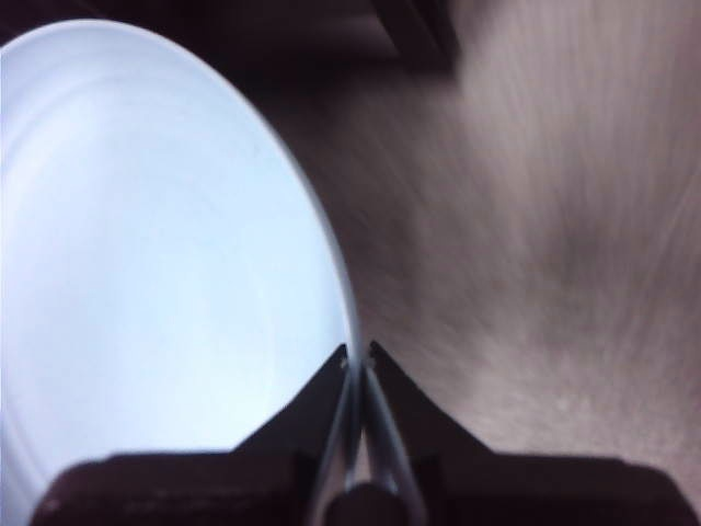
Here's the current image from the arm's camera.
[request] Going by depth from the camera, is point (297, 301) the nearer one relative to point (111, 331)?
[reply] Yes.
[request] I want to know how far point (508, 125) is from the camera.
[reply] 17.8 centimetres.
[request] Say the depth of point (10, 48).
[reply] 16.9 centimetres.
